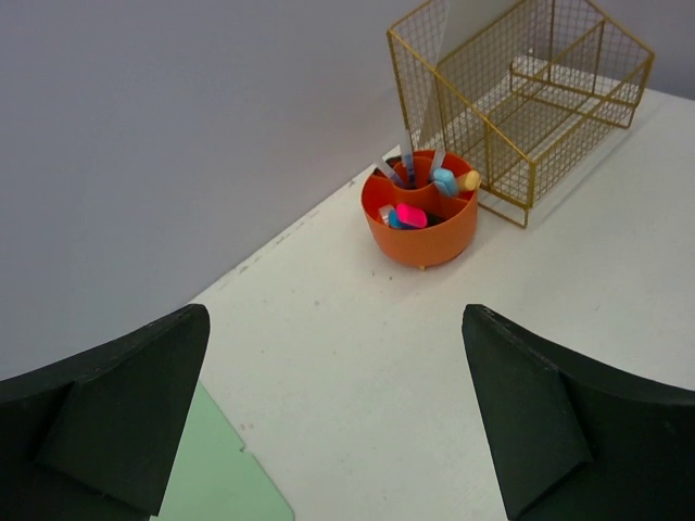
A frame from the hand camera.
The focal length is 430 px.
From the viewpoint of this photo, the orange pot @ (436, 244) is 52.6cm away.
Taken left-right from the claw, the green sheet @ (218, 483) is located 14.3cm to the left.
To center on the orange pot, the arm must translate right.
